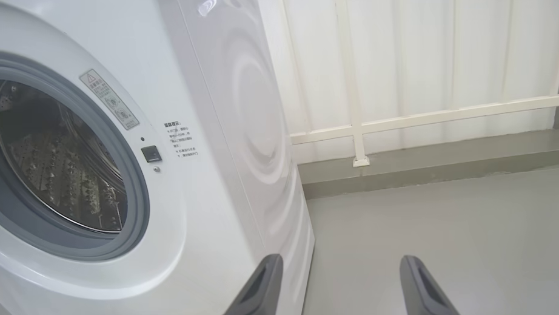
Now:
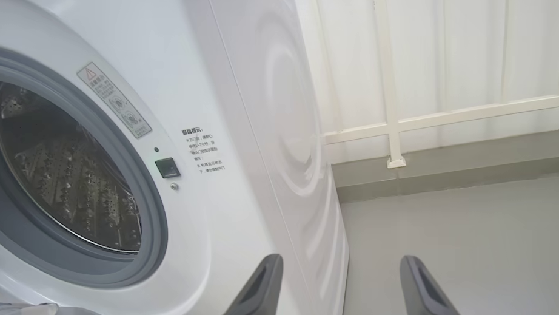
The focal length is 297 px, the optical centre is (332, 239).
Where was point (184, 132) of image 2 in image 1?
[165, 124]
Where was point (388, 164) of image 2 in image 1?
[354, 163]
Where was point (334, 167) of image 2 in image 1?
[302, 164]
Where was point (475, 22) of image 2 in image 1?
[429, 37]
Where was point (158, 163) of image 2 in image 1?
[143, 150]
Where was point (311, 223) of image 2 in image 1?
[275, 207]
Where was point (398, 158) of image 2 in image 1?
[362, 157]
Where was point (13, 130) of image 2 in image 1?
[8, 122]
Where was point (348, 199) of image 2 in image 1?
[316, 195]
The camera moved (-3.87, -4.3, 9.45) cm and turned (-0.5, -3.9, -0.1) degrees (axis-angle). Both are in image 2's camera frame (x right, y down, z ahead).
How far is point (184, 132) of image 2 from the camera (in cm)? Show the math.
Same point in image 1: (165, 124)
Lens distortion: small
Corrected for the turn = (165, 124) rotated by (0.5, 3.9, 0.1) degrees = (190, 125)
Shift in y = 125 - 132 = -7 px, too small to triangulate
Depth by eye ≈ 29.1 cm
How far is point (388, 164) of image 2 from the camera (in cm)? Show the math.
Same point in image 1: (354, 163)
Lens distortion: small
Corrected for the turn = (354, 163) rotated by (0.5, 3.9, 0.1) degrees = (375, 160)
Shift in x = 375 - 388 = -13 px
Pixels from centre = 375 - 332 = 43 px
Depth = (focal length × move right - pixels from centre × move ahead) / shift = (297 × (-3.87) - 43 × 9.45) / (-13) = (-1149.39 - 406.35) / (-13) = -1555.74 / (-13) = 119.7 cm
